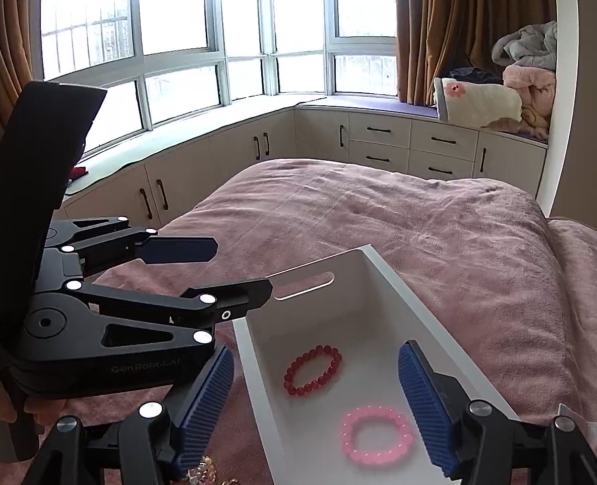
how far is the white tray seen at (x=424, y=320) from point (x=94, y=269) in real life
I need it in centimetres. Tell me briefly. 26.6 cm
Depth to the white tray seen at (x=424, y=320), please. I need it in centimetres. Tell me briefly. 26.4 cm, roughly.
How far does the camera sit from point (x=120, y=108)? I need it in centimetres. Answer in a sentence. Its depth is about 144.3 cm.
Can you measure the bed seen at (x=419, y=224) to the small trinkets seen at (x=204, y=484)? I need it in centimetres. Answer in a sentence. I get 54.7 cm.
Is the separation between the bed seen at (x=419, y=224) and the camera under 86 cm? yes
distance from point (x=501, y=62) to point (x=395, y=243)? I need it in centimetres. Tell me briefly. roughly 163.4 cm
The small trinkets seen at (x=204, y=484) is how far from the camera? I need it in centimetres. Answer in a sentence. Its depth is about 23.7 cm.
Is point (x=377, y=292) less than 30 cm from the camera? no
